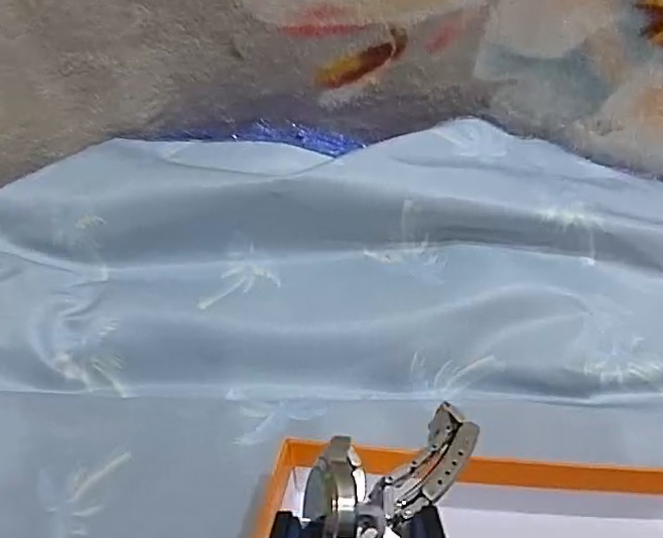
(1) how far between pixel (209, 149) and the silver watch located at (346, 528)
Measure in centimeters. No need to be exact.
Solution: 27
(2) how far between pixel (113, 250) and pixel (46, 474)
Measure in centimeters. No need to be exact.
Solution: 13
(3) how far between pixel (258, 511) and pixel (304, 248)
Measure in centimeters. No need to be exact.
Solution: 14
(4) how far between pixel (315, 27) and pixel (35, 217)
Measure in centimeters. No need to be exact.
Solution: 19
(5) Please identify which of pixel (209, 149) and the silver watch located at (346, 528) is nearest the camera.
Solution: silver watch located at (346, 528)
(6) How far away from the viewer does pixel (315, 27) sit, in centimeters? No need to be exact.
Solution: 33
